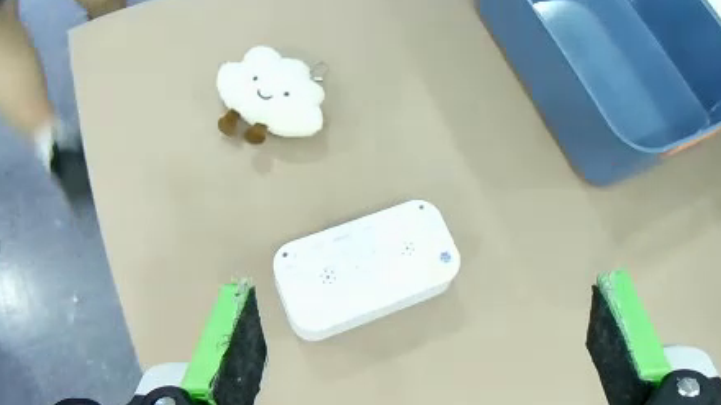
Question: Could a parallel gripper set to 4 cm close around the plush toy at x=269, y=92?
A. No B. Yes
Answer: A.

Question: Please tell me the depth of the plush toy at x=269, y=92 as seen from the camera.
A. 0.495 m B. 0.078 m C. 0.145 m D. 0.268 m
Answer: A.

